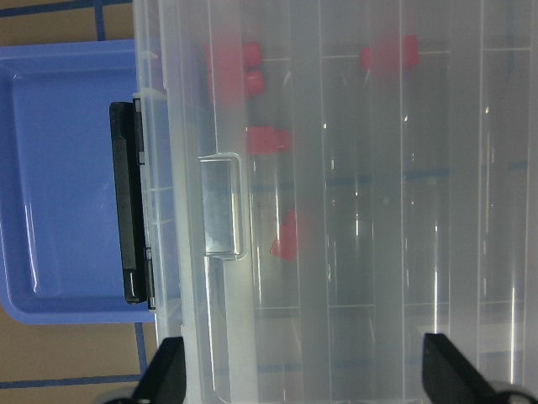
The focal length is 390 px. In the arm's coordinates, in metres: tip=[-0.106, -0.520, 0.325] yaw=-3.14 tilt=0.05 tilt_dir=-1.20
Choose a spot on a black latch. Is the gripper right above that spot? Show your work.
Black latch: pixel (126, 114)
Spot straight below the gripper: (288, 233)
Error right in the picture: about -0.134 m
Error up in the picture: about 0.122 m
Picture right, in the arm's axes = (cos(yaw), sin(yaw)) = (cos(-3.14), sin(-3.14)) = (-1.000, -0.002)
Picture up, in the arm's axes = (-sin(yaw), cos(yaw)) = (0.002, -1.000)
Move = error right * picture right + error up * picture up = -0.134 * (-1.000, -0.002) + 0.122 * (0.002, -1.000) = (0.134, -0.122) m
Target = tip + move = (-0.106, -0.520) + (0.134, -0.122) = (0.028, -0.642) m
Distance to move = sqrt(0.134^2 + (-0.122)^2) = 0.181 m
Lined up (within 0.02 m)? 0.181 >= 0.02, so no
